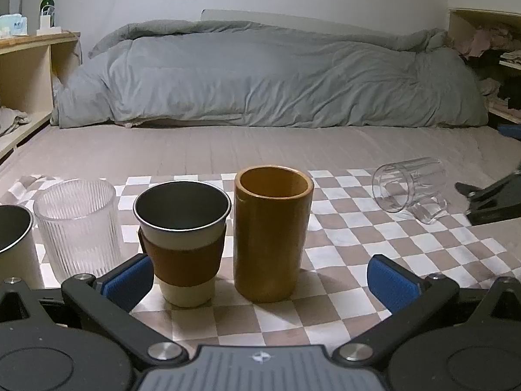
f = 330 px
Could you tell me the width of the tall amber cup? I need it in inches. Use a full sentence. In reality, the tall amber cup is 2.5 in wide.
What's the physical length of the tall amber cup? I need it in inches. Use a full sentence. The overall length of the tall amber cup works out to 5.2 in.
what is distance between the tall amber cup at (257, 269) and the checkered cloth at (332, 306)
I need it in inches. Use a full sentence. From the tall amber cup at (257, 269) to the checkered cloth at (332, 306) it is 3.5 in.
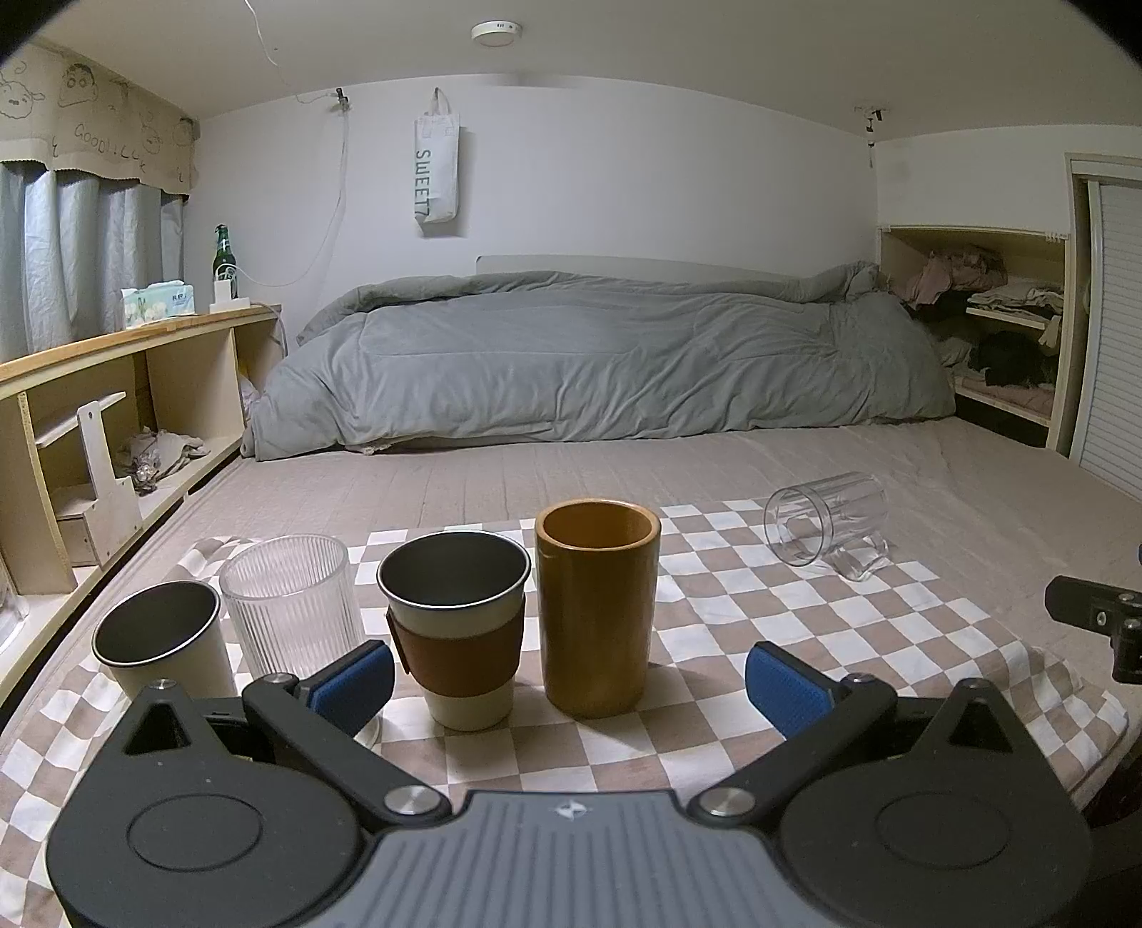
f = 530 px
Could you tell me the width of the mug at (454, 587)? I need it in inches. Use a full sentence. In reality, the mug at (454, 587) is 2.8 in wide.
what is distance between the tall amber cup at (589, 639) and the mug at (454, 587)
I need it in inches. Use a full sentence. From the tall amber cup at (589, 639) to the mug at (454, 587) it is 3.4 in.
